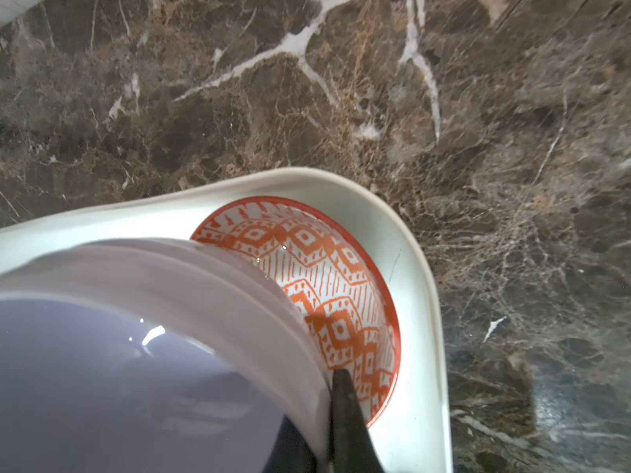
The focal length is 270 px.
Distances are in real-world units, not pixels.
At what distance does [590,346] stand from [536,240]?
0.193ft

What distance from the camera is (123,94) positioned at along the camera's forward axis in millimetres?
212

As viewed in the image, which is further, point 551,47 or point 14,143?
point 14,143

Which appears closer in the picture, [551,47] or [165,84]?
[551,47]

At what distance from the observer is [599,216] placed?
0.403ft

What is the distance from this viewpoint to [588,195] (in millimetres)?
123

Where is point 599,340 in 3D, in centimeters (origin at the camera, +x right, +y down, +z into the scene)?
(14.6, 5.0, 13.1)

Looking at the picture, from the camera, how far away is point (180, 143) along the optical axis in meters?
0.202

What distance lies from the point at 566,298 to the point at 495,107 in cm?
10.0

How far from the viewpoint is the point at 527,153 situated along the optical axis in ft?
0.422

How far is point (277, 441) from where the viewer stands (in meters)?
0.065

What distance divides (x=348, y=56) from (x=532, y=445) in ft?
0.778

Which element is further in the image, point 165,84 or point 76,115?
point 76,115

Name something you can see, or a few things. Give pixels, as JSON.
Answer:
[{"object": "red-patterned bowl", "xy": [339, 287]}]

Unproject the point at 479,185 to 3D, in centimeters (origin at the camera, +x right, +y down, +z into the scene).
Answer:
(8.8, -2.6, 13.8)

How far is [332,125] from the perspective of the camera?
16.0cm

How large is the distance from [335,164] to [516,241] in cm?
10.7

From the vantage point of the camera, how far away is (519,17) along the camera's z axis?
0.121 m
